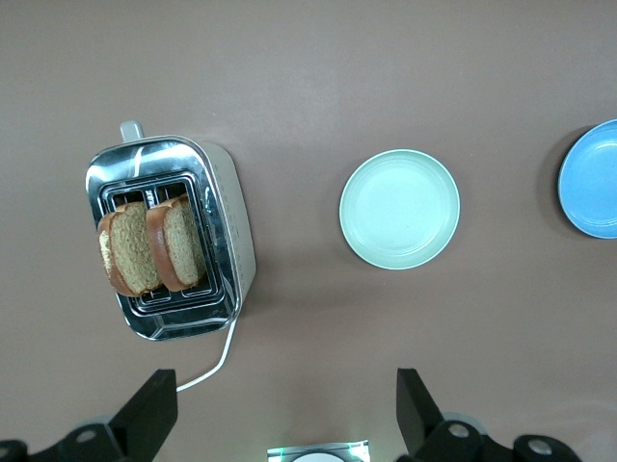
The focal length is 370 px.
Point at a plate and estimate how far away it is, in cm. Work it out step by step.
Location: (399, 211)
Opposite edges: (339, 209), (459, 209)
Apparent span = 459 - 339 = 120 px
Actual span ≈ 19.8 cm
Distance = focal length * actual span / apparent span = 370 * 19.8 / 120 = 61.0 cm
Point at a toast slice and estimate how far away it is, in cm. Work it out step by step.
Location: (122, 236)
Opposite edges: (118, 207), (137, 296)
Apparent span = sqrt((137 - 118)^2 + (296 - 207)^2) = 91 px
Actual span ≈ 10.4 cm
Distance = focal length * actual span / apparent span = 370 * 10.4 / 91 = 42.3 cm
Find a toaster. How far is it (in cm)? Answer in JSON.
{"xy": [150, 170], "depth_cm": 43.0}
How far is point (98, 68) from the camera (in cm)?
57.6
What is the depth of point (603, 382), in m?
0.706
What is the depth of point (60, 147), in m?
0.599
